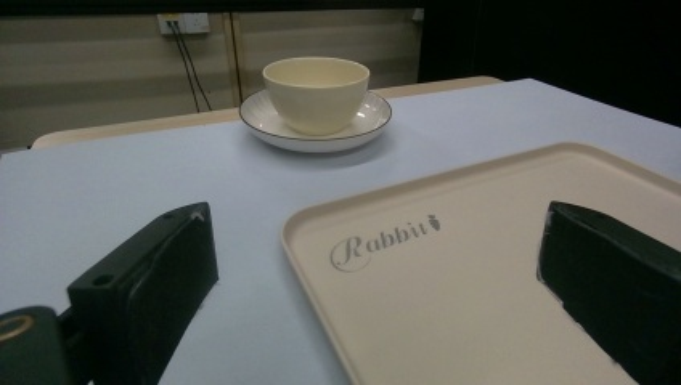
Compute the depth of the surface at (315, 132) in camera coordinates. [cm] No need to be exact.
39 cm
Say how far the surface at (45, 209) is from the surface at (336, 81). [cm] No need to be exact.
32 cm
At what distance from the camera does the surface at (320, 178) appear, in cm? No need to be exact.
34 cm
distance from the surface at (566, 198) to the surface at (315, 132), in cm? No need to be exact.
26 cm
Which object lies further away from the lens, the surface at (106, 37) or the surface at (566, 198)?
the surface at (106, 37)
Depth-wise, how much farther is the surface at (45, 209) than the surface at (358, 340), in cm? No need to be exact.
9 cm
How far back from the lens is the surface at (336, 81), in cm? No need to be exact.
44 cm
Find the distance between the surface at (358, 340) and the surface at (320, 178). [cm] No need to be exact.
18 cm
